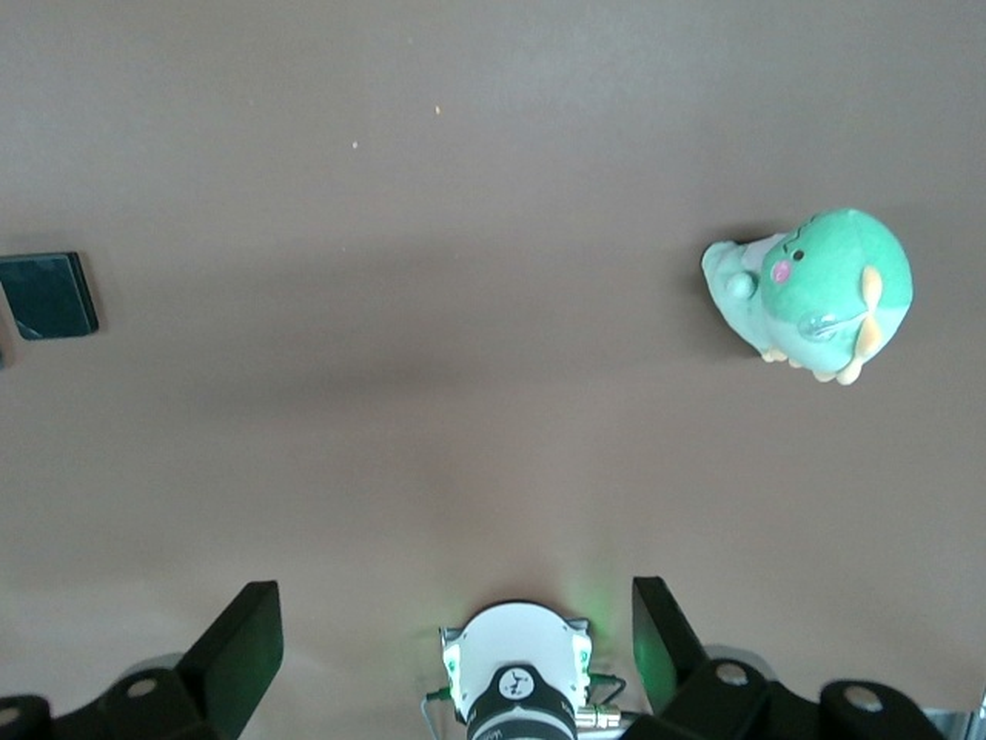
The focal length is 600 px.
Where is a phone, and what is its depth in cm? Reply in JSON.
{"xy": [51, 295], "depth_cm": 57.8}
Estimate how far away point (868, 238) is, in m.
0.425
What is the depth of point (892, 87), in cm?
52.9
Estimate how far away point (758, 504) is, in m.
0.689
